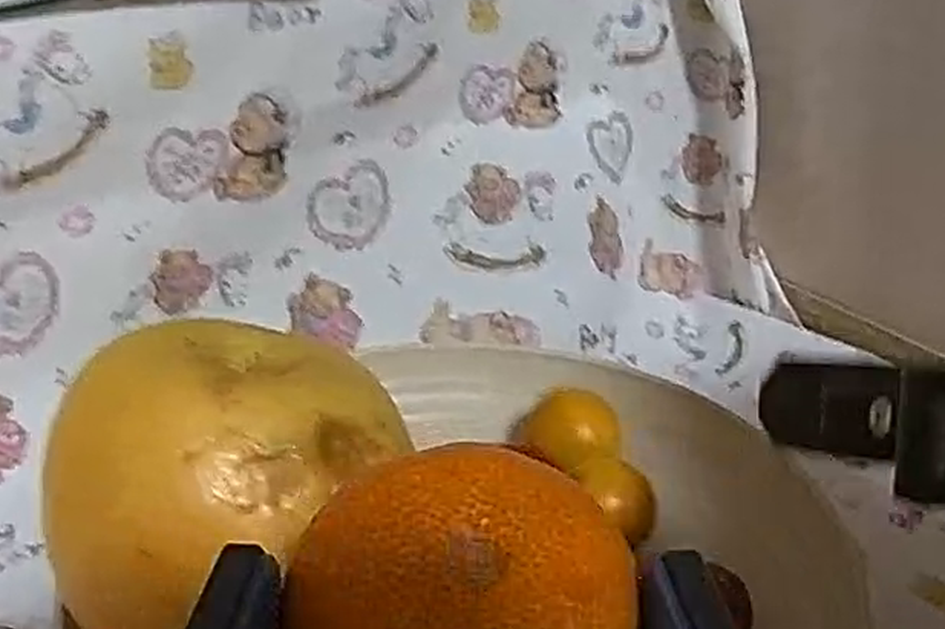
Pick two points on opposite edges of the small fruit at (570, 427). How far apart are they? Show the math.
Physical span ≈ 2.9 cm
Endpoints: (531, 408), (619, 452)
Apparent span = √((619 − 531)² + (452 − 408)²) = 98 px
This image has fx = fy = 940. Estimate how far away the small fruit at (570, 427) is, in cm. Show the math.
Distance = focal length × physical span ÷ apparent span = 940 × 2.9 ÷ 98 = 27.8 cm
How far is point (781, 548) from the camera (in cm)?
23.3
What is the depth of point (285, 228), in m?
0.332
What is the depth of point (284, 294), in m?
0.337
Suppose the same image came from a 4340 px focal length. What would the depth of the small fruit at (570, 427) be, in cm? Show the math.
Distance = focal length × physical span ÷ apparent span = 4340 × 2.9 ÷ 98 = 128.4 cm
